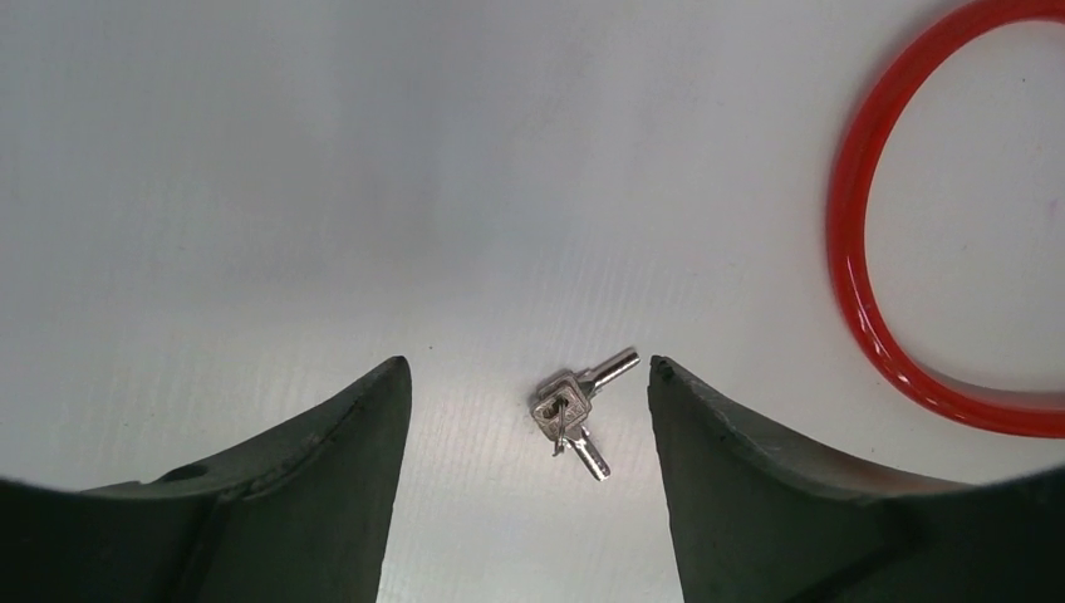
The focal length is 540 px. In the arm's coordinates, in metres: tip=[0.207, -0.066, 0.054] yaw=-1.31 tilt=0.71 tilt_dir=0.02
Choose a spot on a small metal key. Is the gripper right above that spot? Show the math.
Small metal key: at (564, 396)
Spot straight below the gripper: (504, 327)
Gap right in the picture ≈ 0.022 m
Gap up in the picture ≈ -0.028 m
Picture right, in the arm's axes = (cos(yaw), sin(yaw)) = (cos(-1.31), sin(-1.31)) = (0.258, -0.966)
Picture up, in the arm's axes = (-sin(yaw), cos(yaw)) = (0.966, 0.258)
Move = gap right × picture right + gap up × picture up = 0.022 × (0.258, -0.966) + (-0.028) × (0.966, 0.258) = (-0.021, -0.028) m
New position = tip + move = (0.207, -0.066) + (-0.021, -0.028) = (0.186, -0.094) m
Distance to move = √((-0.021)² + (-0.028)²) = 0.035 m
Lined up (within 0.02 m)? 0.035 ≥ 0.02, so no
